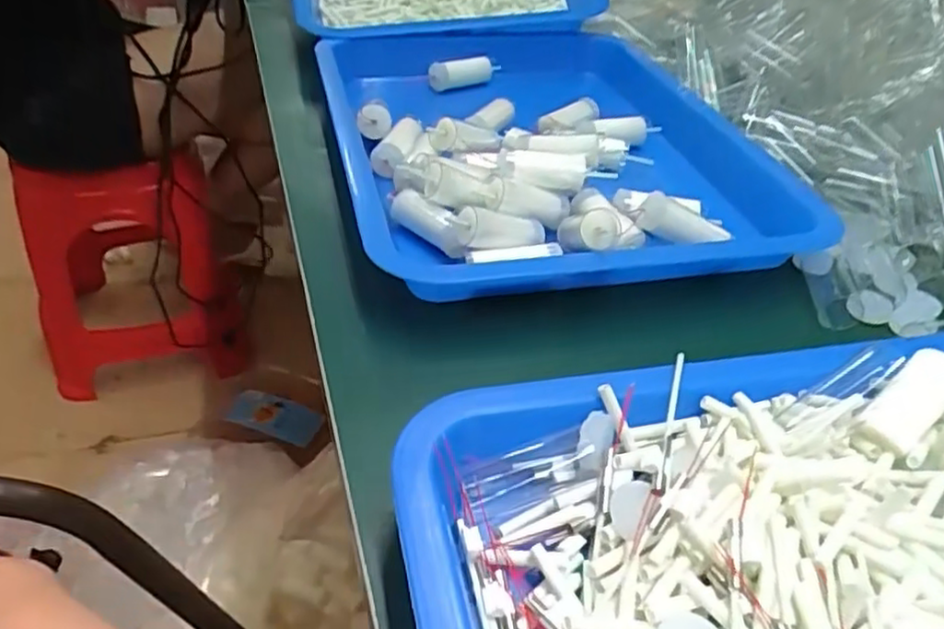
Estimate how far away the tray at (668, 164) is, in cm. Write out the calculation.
Edges: (364, 250), (831, 207)
Physical span ~ 31.5 cm
Apparent span = sqrt((831 - 364)**2 + (250 - 207)**2) = 469 px
Focal length ~ 690 px
Distance = focal length * physical span / apparent span = 690 * 31.5 / 469 = 46.3 cm
